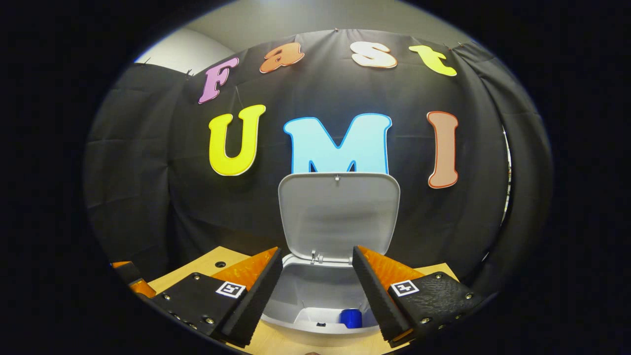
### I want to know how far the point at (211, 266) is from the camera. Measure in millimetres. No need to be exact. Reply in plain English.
I'd estimate 496mm.

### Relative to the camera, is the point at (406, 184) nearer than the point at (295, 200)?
Nope.

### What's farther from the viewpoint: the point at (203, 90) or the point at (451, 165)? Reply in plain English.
the point at (203, 90)

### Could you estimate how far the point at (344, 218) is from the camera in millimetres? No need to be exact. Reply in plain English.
246mm.

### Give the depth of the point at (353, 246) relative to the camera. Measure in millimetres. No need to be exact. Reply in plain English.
264mm from the camera.

